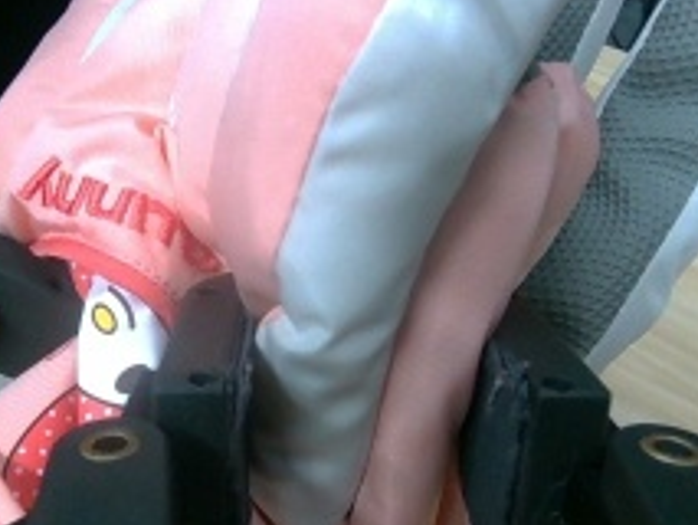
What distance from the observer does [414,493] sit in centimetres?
8.7

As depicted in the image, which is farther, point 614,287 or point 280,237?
point 614,287

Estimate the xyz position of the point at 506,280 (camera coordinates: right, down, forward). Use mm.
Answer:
(18, 2, 85)

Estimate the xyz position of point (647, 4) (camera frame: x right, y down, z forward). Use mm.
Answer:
(584, -507, 1497)

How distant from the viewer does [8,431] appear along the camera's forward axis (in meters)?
0.086

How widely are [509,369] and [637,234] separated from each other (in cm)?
3.7

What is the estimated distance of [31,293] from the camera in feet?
0.360

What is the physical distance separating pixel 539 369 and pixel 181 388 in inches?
1.50

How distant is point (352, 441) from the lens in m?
0.083

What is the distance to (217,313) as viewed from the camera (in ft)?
0.276

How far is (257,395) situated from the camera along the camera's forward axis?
0.081 metres

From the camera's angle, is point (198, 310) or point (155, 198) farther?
point (155, 198)

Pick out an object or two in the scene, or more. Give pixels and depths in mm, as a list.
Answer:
- padded pink fabric glove (306, 123): 74 mm

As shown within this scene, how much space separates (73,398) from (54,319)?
0.099 ft

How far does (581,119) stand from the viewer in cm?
8.8

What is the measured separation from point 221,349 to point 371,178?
0.024m

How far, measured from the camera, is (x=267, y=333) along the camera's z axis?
80 millimetres

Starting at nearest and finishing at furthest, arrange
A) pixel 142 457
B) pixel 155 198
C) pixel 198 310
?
pixel 142 457, pixel 198 310, pixel 155 198
